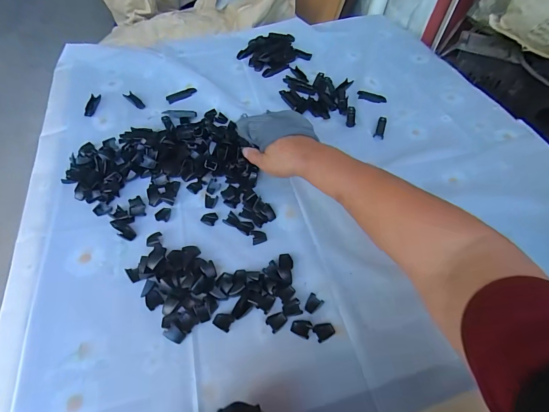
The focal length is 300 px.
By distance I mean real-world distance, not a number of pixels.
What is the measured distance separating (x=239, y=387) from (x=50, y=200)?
399mm

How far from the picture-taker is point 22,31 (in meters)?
1.641

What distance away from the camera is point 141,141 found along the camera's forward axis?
0.529 meters

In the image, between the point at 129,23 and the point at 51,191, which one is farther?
the point at 129,23

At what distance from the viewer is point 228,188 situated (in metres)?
0.473

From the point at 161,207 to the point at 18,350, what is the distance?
0.233 m

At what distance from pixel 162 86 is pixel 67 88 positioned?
0.201 meters

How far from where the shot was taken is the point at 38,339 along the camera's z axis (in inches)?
13.65

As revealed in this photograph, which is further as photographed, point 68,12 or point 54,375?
point 68,12

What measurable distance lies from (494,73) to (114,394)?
3.253ft

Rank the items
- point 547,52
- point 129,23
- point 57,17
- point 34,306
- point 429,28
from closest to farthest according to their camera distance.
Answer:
1. point 34,306
2. point 547,52
3. point 429,28
4. point 129,23
5. point 57,17

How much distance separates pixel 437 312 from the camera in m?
0.276

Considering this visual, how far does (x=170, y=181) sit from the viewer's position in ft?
1.604

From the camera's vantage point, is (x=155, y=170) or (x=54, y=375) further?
(x=155, y=170)

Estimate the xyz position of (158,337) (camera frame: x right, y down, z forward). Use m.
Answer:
(-0.136, 0.154, 0.352)

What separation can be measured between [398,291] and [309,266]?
0.113 meters

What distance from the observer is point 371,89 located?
645 mm

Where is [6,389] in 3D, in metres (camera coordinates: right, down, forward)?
(-0.286, 0.196, 0.319)

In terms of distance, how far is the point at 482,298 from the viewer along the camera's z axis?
0.220 meters

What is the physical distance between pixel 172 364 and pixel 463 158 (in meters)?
0.565

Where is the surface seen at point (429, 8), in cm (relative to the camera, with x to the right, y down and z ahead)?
(41.8, -53.4, 80.8)

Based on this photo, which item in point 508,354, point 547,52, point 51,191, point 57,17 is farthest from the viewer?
point 57,17

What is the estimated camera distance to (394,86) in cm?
65.7
